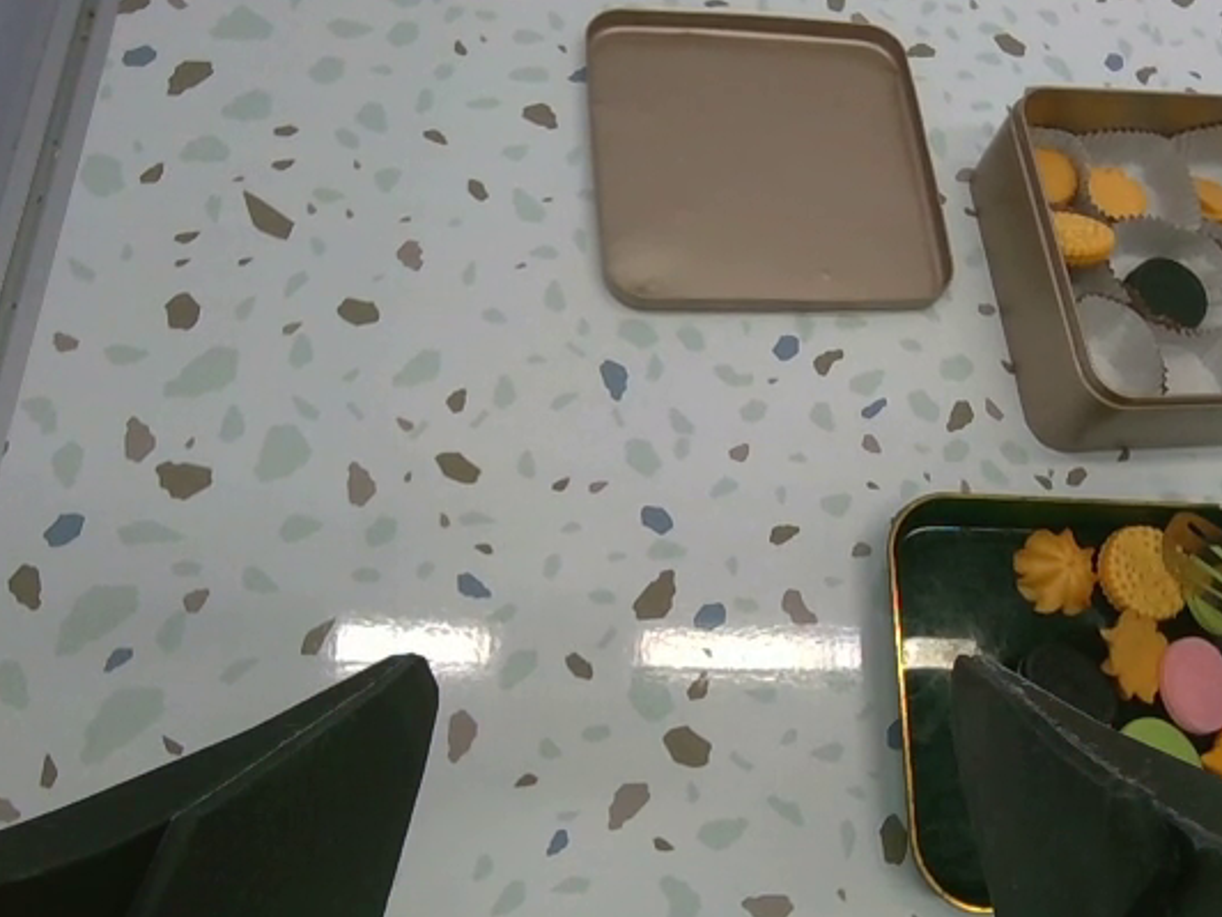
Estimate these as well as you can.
Question: Would a gripper starting at the left edge of the image have less or more risk of hitting the cookies seen at column 1200, row 683 than one at the right edge?
A: more
B: less
Answer: B: less

Question: Suppose a half-photo thumbnail must exclude the part of the dark tray seen at column 954, row 598. Which half, right or left, should it show?
A: left
B: right
Answer: A: left

